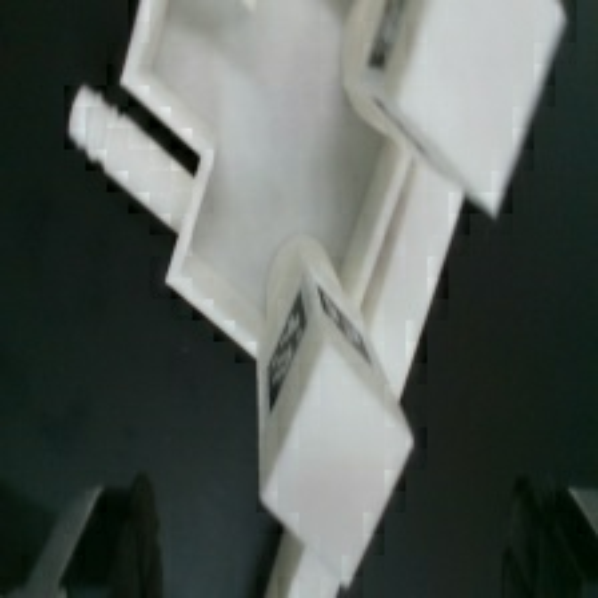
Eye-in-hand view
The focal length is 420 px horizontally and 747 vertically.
[request] How far is pixel [124, 30] from where the picture was taken? (in centimetres) Reply in plain English.
[reply] The camera sees pixel [124, 30] at a depth of 17.1 centimeters.
[request] quick check: pixel [367, 529] or pixel [367, 297] closer to cam? Reply in plain English.
[reply] Out of pixel [367, 529] and pixel [367, 297], closest to the camera is pixel [367, 529].
[request] Estimate the real-world distance between pixel [180, 393] and pixel [367, 297]. (in centimetres) Reply in plain English.
[reply] From pixel [180, 393] to pixel [367, 297] it is 9.1 centimeters.
[request] depth of pixel [118, 289]
(in centimetres) Reply in plain English.
[reply] The camera's distance to pixel [118, 289] comes out to 18.8 centimeters.
